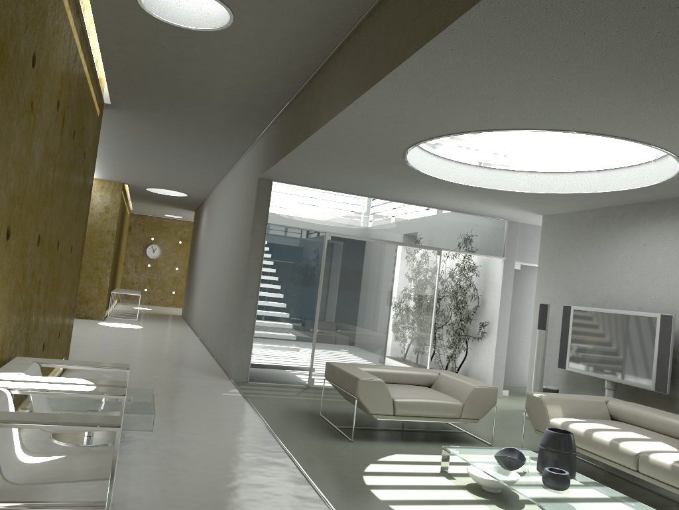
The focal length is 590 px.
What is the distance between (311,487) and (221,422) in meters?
1.76

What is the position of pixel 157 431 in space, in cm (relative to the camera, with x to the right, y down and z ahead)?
(-151, 147, 489)

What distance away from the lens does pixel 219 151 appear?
927cm

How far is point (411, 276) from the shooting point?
8.47m

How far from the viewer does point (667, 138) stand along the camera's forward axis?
4276mm

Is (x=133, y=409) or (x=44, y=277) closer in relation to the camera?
(x=133, y=409)

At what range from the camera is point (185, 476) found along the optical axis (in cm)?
390

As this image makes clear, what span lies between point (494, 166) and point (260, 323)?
359cm

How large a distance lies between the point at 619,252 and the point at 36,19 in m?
6.21

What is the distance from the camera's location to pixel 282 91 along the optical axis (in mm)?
6069

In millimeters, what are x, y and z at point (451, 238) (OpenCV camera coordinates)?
(1659, -241, 8732)

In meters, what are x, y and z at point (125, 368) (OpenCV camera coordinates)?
(-1.47, 0.78, 4.05)

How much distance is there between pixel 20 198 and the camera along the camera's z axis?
3.50 meters

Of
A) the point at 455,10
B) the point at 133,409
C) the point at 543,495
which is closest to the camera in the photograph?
the point at 455,10

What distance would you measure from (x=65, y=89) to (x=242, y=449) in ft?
10.2

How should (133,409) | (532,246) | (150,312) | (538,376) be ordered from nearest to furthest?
1. (133,409)
2. (538,376)
3. (532,246)
4. (150,312)

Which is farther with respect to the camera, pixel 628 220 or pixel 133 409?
pixel 628 220

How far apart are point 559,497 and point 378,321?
15.4 ft

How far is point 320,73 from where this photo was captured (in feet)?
17.4

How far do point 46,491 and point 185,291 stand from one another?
15152 mm

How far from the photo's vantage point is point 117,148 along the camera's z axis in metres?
9.99

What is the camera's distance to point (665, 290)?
6.17 m
